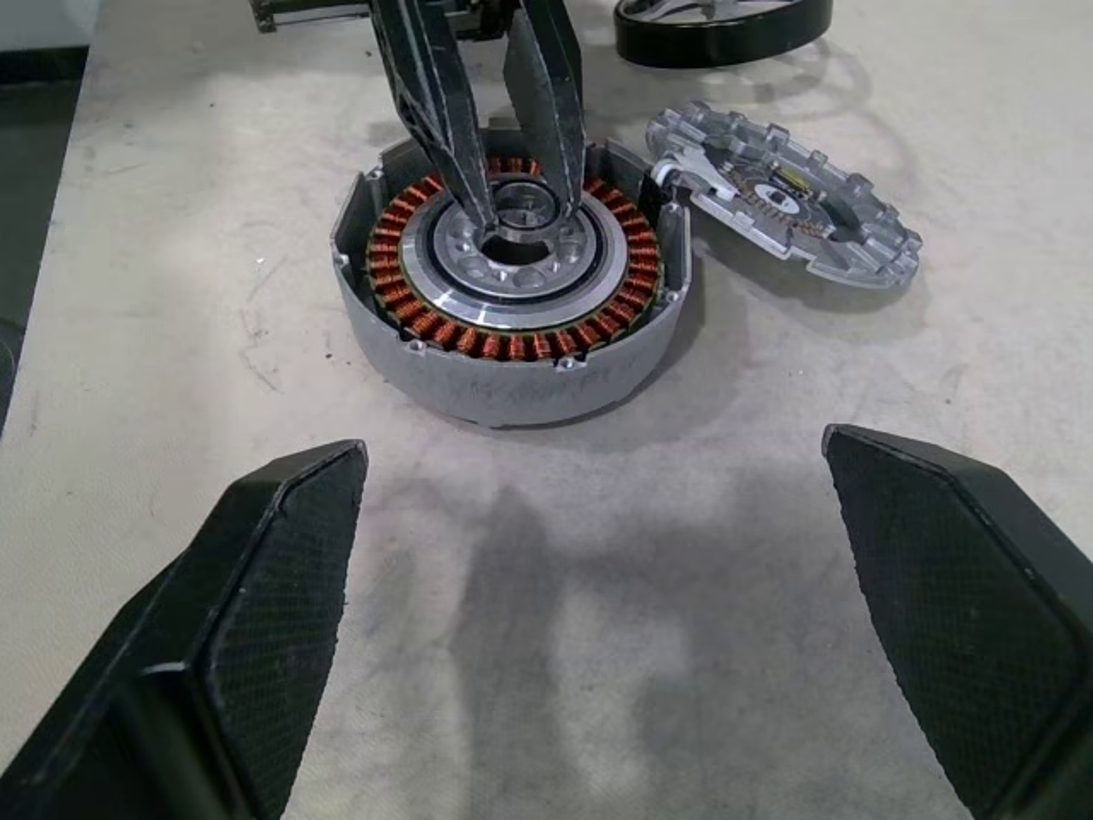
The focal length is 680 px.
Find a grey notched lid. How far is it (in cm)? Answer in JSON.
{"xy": [789, 192], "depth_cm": 20.7}
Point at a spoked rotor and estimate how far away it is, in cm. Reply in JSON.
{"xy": [718, 57], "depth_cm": 23.1}
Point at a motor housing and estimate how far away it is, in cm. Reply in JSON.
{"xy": [514, 366], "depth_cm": 14.3}
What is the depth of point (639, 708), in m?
0.135
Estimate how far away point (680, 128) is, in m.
0.203
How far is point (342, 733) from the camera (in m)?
0.131
